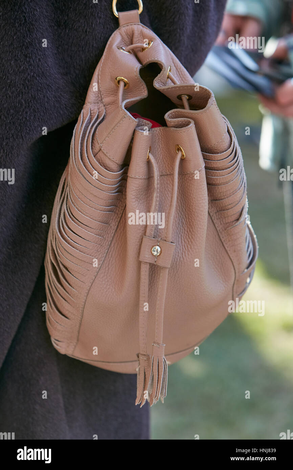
Which is closer to where the photo was taken from, the surface at <34, 11> or the surface at <180, 344>?
Answer:
surface at <34, 11>
Estimate depth: the leather tassel @ <158, 374>. (Unit: centimetres)
Answer:
68.3
Checking: how far is the surface at <185, 128> from my camera right now (centimetres)?
Answer:
64.5
What depth would a depth sensor at the camera report for the surface at <58, 140> (centimetres)?
Answer:
72.9
